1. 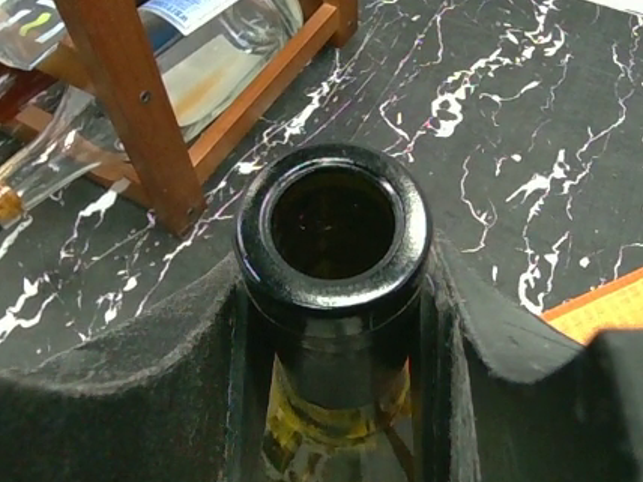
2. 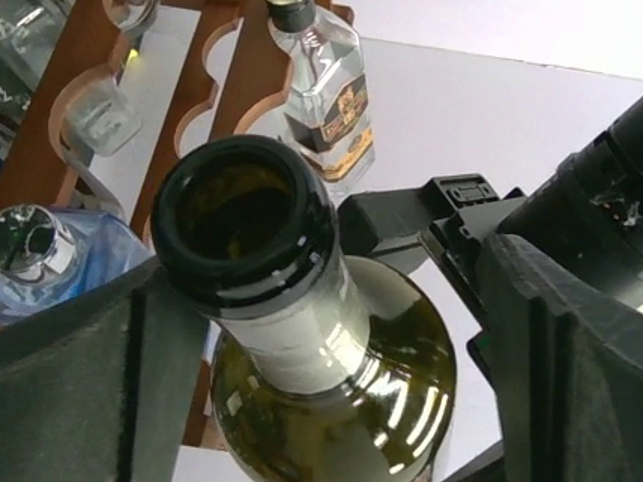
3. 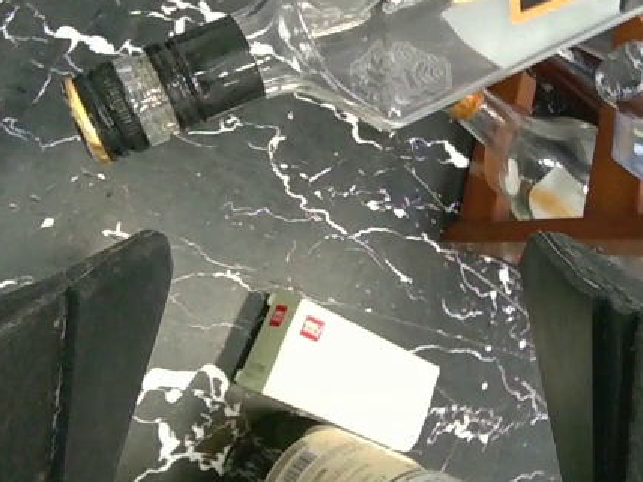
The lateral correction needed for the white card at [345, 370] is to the left.
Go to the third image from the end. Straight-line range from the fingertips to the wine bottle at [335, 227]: 4.3 centimeters.
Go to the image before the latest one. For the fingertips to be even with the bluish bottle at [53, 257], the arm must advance 8.3 centimeters.
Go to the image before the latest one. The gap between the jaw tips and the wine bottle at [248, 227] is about 3.3 centimeters.
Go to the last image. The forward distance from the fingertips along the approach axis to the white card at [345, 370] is 6.7 centimeters.
